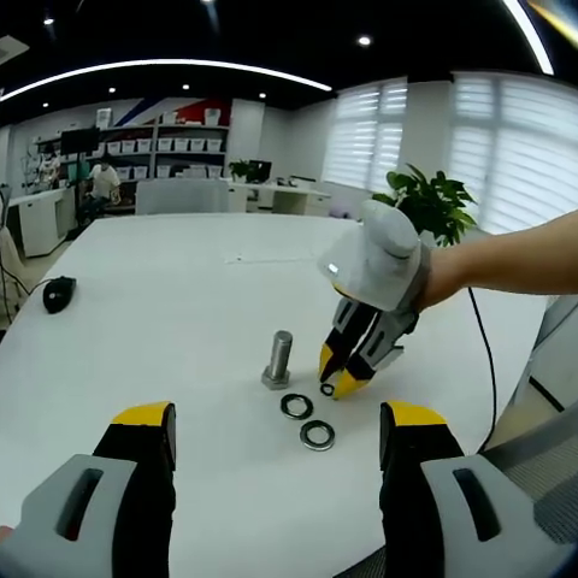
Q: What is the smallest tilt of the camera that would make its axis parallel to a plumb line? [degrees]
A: 64
